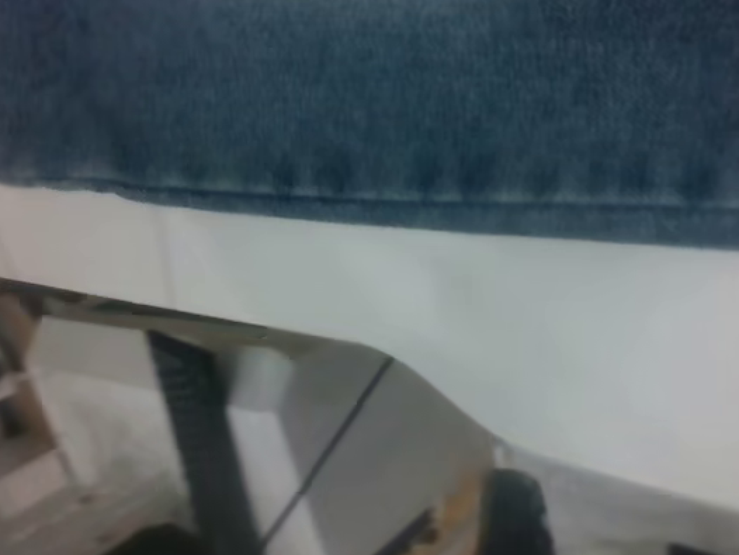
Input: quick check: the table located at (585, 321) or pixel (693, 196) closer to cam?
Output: Pixel (693, 196).
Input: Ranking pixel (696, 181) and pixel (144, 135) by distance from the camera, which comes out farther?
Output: Pixel (144, 135).
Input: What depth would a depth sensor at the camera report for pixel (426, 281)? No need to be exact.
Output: 230 mm.
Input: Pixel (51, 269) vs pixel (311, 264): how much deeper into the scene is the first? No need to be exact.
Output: 131 mm.
